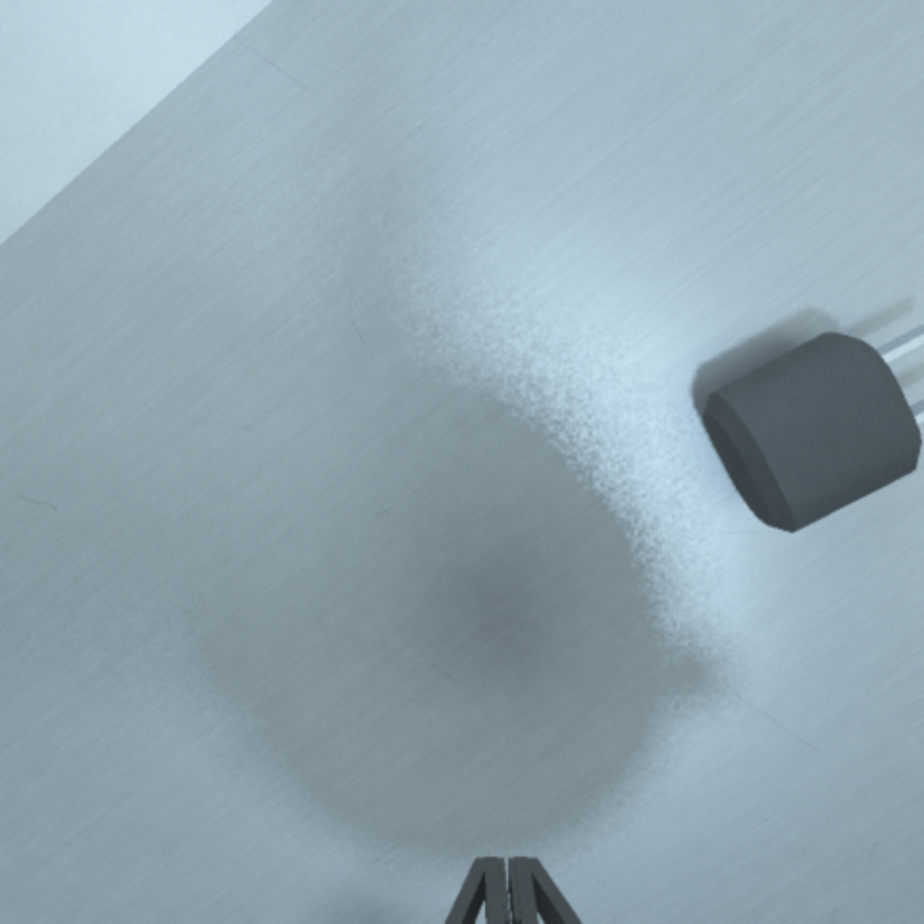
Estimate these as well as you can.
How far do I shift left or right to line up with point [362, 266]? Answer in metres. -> 0.027m left
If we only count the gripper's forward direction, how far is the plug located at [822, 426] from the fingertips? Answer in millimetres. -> 11mm
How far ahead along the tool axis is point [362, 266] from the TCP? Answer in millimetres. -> 38mm
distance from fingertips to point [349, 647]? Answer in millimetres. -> 54mm
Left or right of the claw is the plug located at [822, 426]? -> Right
